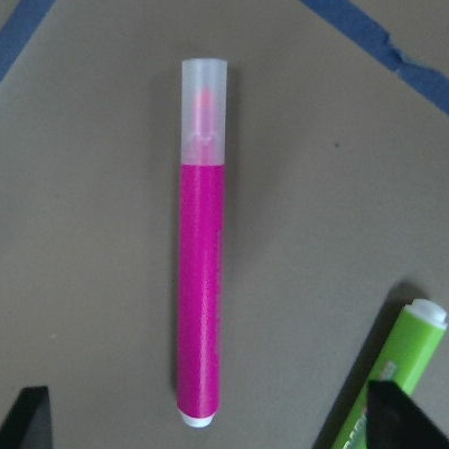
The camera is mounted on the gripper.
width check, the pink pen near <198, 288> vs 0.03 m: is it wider No
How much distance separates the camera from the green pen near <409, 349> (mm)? 185 mm
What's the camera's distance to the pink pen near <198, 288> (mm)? 186 mm
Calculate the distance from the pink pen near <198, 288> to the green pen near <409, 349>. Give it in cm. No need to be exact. 8 cm
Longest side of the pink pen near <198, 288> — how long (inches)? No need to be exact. 5 in
